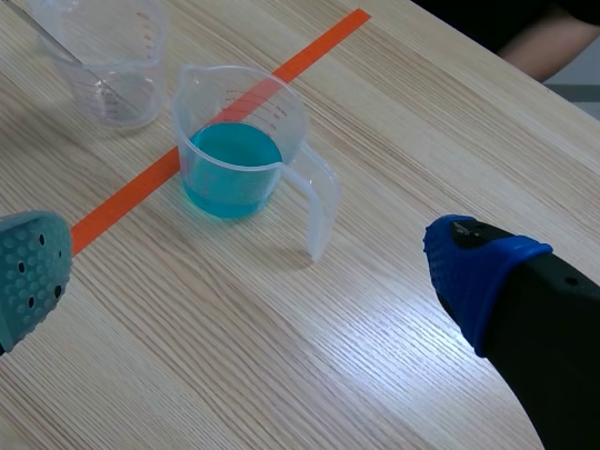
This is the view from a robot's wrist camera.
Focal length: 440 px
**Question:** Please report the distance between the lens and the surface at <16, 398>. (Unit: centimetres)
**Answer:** 27.7 cm

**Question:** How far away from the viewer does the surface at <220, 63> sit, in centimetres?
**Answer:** 43.6 cm

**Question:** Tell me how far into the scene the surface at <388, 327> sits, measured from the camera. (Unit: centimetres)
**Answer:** 34.2 cm

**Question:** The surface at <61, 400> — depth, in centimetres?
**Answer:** 28.1 cm

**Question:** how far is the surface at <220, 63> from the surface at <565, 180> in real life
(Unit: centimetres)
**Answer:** 36.9 cm

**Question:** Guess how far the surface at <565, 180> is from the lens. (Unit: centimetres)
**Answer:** 44.4 cm

